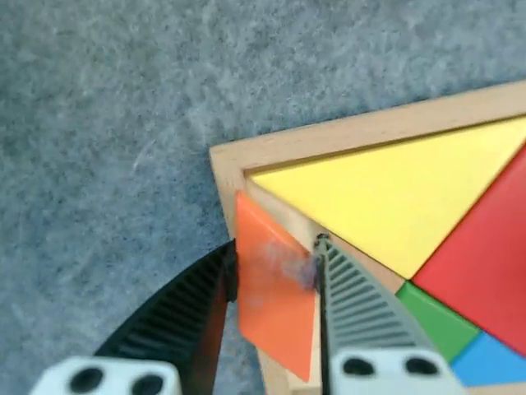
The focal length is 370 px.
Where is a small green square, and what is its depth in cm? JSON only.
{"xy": [440, 323], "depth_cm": 14.0}
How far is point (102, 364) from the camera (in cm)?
7.5
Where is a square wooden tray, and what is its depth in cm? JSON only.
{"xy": [329, 136], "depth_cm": 12.5}
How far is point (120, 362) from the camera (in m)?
0.08
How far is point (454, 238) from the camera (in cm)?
12.9
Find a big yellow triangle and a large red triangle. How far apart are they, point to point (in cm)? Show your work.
Big yellow triangle: at (386, 193), depth: about 12.7 cm
Large red triangle: at (493, 256), depth: about 13.0 cm
Difference in the image plane: about 4.4 cm
Depth difference = 13.0 - 12.7 = 0.3 cm
Total distance = sqrt(difference in the image plane^2 + depth difference^2) = sqrt(4.4^2 + 0.3^2) = 4.4 cm
